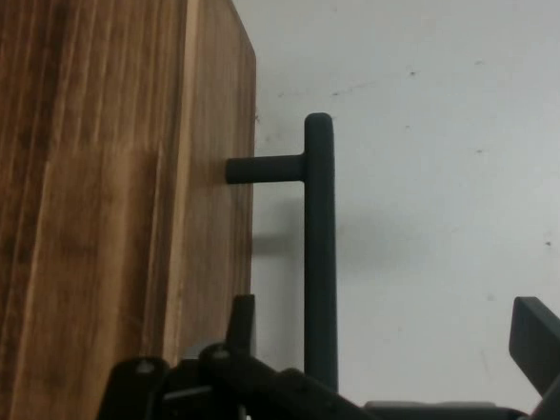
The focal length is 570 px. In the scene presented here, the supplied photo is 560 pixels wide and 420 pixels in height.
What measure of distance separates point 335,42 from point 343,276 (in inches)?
6.14

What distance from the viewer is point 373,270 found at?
0.329 metres

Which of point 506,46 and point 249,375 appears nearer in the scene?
point 249,375

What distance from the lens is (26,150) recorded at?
237mm

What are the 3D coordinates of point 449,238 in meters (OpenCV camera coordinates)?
(0.095, 0.016, 0.326)

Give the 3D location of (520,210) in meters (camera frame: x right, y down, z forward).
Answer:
(0.134, 0.001, 0.322)

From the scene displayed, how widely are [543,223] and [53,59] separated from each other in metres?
0.260

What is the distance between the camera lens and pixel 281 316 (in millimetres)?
334

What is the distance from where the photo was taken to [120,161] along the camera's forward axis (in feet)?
0.742

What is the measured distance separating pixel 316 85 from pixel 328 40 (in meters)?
0.033

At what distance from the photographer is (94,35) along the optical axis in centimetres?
24.7

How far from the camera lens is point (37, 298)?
21.6 cm

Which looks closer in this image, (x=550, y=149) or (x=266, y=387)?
(x=266, y=387)

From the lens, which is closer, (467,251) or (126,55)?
(126,55)

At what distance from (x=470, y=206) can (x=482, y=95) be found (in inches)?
2.76

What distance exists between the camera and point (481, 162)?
335 mm

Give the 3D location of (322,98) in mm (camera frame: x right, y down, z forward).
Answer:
(27, -72, 369)

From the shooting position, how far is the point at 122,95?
23.5cm

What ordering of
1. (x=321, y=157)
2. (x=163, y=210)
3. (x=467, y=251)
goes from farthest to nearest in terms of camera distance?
(x=467, y=251)
(x=321, y=157)
(x=163, y=210)

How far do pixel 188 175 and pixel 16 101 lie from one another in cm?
7.9

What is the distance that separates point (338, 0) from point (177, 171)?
0.700ft

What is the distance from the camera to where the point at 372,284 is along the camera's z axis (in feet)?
1.072

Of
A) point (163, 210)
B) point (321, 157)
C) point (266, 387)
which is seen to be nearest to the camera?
point (266, 387)
